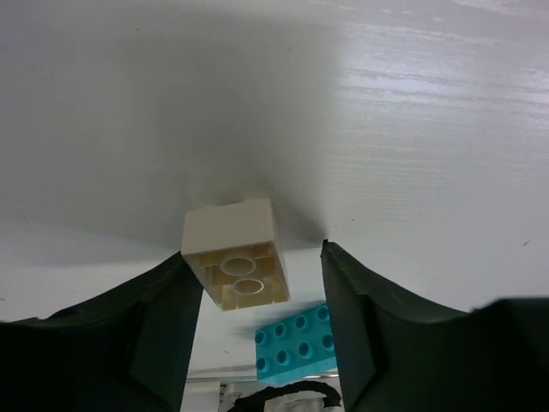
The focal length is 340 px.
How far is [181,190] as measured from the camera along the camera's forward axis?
0.400 ft

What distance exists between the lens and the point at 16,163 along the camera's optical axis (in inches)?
4.22

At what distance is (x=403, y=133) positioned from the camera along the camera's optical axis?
11.1 cm

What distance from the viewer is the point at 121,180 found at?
116mm

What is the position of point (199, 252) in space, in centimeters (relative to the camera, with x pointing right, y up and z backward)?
(-2.7, -1.6, -11.5)

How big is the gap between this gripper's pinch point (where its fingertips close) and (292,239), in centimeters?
1.4

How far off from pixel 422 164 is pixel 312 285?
0.091m

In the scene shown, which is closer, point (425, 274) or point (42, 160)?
point (42, 160)

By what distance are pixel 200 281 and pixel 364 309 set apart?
0.232 feet

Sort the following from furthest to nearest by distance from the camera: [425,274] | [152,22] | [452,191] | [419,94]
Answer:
[425,274] > [452,191] > [419,94] > [152,22]

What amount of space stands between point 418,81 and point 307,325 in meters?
0.148

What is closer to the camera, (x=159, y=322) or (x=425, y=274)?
(x=159, y=322)

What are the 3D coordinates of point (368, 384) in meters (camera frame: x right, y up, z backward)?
(0.020, -0.040, -0.074)

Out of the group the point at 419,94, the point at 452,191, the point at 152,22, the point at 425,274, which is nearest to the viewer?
the point at 152,22

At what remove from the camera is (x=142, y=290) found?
90 mm

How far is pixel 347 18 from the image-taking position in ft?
0.272

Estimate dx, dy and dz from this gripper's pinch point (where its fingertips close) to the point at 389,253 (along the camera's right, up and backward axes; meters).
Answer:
(0.062, -0.005, -0.017)

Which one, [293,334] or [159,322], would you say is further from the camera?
[293,334]

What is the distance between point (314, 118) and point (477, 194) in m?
0.081

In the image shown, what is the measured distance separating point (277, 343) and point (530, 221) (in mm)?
151

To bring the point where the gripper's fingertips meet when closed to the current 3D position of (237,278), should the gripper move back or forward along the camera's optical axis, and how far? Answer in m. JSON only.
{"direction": "back", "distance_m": 0.021}

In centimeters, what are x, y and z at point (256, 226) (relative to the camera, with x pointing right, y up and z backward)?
(-0.8, -0.7, -11.9)

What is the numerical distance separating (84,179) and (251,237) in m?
0.061

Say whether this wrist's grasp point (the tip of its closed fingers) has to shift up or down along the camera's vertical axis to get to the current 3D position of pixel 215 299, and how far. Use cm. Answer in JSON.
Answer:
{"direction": "down", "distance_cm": 1.9}

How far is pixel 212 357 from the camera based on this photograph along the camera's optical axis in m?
0.256

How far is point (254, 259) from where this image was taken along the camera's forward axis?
0.395ft

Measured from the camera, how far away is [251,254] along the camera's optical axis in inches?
4.69
